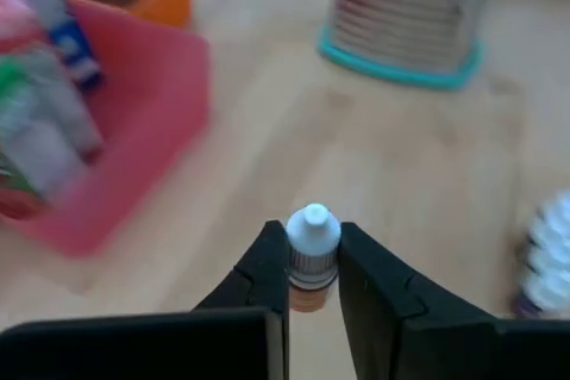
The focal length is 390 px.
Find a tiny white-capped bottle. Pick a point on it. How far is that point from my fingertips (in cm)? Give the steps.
Where the fingertips would meet: at (313, 237), depth ~ 11.0 cm
Tiny white-capped bottle: at (313, 226), depth ~ 9.6 cm
Forward = object depth - fingertip depth = 9.6 - 11.0 = -1.4 cm
Right of the fingertips ~ -0.1 cm
Down from the fingertips ~ -0.5 cm
Distance = sqrt(forward**2 + right**2 + down**2) = sqrt((-1.4)**2 + (-0.1)**2 + (-0.5)**2) = 1.5 cm
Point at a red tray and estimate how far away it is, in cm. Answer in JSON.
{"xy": [141, 136], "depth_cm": 25.4}
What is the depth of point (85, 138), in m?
0.292
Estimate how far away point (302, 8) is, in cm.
44.6
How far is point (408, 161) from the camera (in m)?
0.302
